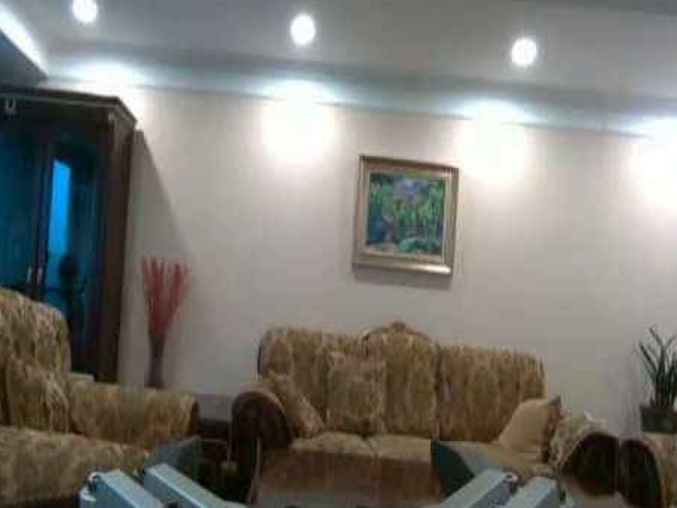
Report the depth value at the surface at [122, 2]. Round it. About 323 cm
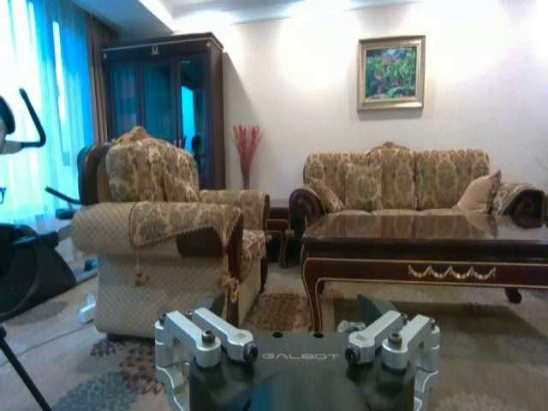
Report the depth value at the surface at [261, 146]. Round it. About 377 cm
